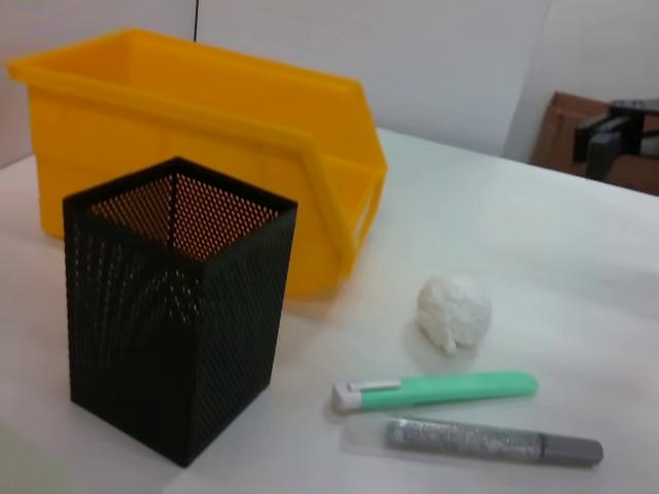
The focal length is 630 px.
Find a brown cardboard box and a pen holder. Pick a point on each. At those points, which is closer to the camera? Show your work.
Brown cardboard box: pixel (636, 174), depth ≈ 242.4 cm
Pen holder: pixel (147, 354), depth ≈ 26.3 cm
Compare the depths: 26.3 < 242.4
Answer: pen holder
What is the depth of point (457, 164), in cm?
70.3
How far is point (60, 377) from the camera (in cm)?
31.8
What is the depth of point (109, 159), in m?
0.38
